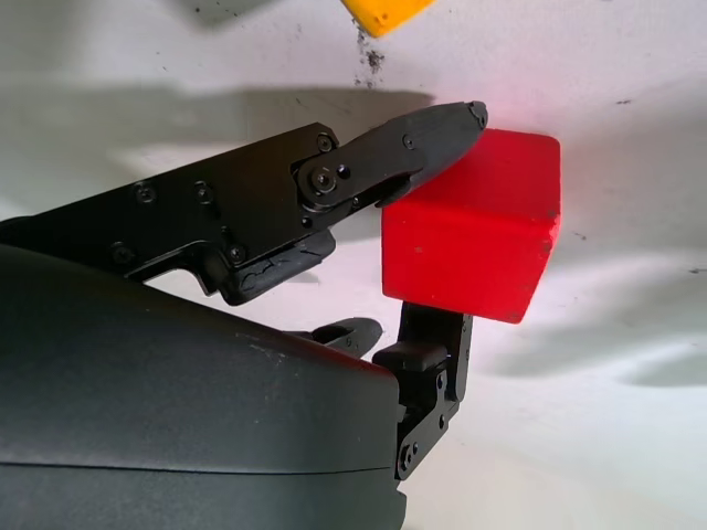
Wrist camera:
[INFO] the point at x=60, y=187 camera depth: 10 inches
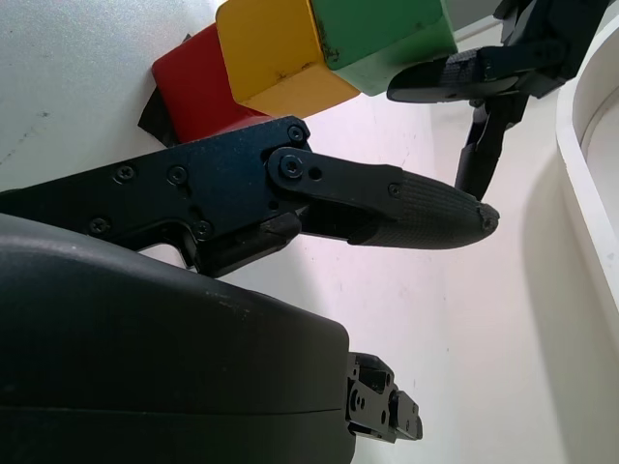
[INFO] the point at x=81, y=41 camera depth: 7 inches
